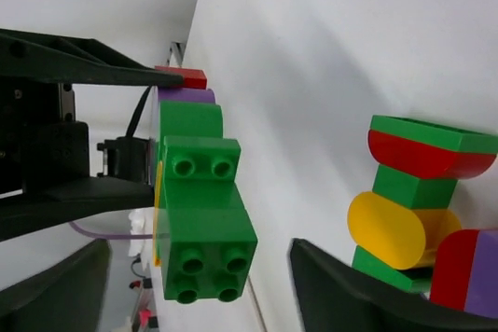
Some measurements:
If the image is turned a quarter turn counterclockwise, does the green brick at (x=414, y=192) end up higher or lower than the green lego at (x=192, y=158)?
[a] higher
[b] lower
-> a
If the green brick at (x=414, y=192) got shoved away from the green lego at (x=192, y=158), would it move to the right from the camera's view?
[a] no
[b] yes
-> b
